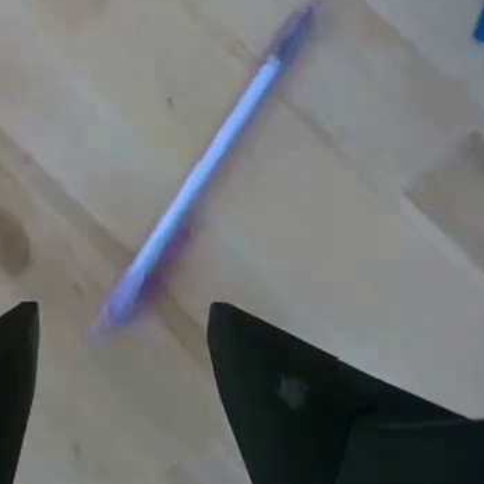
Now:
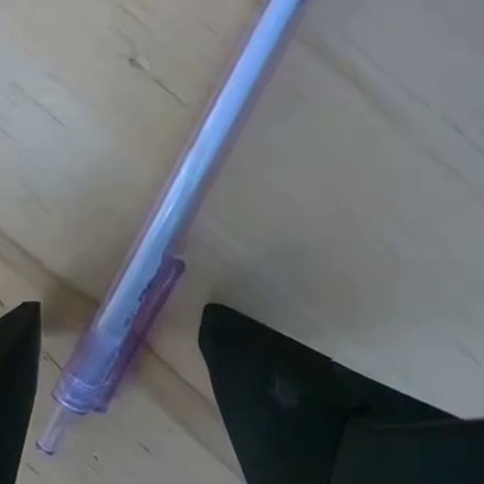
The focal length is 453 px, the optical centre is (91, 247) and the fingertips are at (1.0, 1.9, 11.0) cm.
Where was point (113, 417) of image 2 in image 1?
[135, 330]
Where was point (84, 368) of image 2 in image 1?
[119, 295]
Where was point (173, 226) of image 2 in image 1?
[186, 211]
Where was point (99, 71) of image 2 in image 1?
[147, 106]
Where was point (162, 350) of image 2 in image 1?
[172, 290]
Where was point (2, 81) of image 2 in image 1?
[84, 109]
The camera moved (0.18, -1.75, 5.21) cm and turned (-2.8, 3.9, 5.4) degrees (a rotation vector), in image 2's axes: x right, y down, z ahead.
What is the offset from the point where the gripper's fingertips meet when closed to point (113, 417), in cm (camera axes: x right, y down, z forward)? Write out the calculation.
Match in image 1: (135, 330)
Lens distortion: small
With the camera's turn undone = (135, 330) rotated by (2.8, -3.9, -5.4) degrees = (110, 304)
Disparity in y = 304 - 417 = -113 px
Pixels from centre = 304 - 247 = 57 px
Depth = (focal length * move down - pixels from centre * move ahead) / disparity = (453 * (-1.75) - 57 * 5.21) / (-113) = (-792.75 - 296.97) / (-113) = -1089.72 / (-113) = 9.6 cm
Right of the camera = (x - centre x) * depth / focal length = (113 - 91) * 9.6 / 453 = 0.5 cm
Down from the camera = (y - centre y) * depth / focal length = (417 - 247) * 9.6 / 453 = 3.6 cm
Offset = (right, down, depth) - fingertips = (0.5, 3.6, 9.6) - (1.0, 1.9, 11.0) = (-0.5, 1.7, -1.4) cm
Would the fingertips close on that exact spot? maybe
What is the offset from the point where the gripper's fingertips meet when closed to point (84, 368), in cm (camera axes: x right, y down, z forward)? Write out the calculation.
Match in image 1: (119, 295)
Lens distortion: small
With the camera's turn undone = (119, 295) rotated by (2.8, -3.9, -5.4) degrees = (91, 271)
Disparity in y = 271 - 368 = -97 px
Pixels from centre = 271 - 247 = 24 px
Depth = (focal length * move down - pixels from centre * move ahead) / disparity = (453 * (-1.75) - 24 * 5.21) / (-97) = (-792.75 - 125.04) / (-97) = -917.79 / (-97) = 9.5 cm
Right of the camera = (x - centre x) * depth / focal length = (84 - 91) * 9.5 / 453 = -0.1 cm
Down from the camera = (y - centre y) * depth / focal length = (368 - 247) * 9.5 / 453 = 2.5 cm
Offset = (right, down, depth) - fingertips = (-0.1, 2.5, 9.5) - (1.0, 1.9, 11.0) = (-1.1, 0.6, -1.5) cm
Would the fingertips close on that exact spot? yes
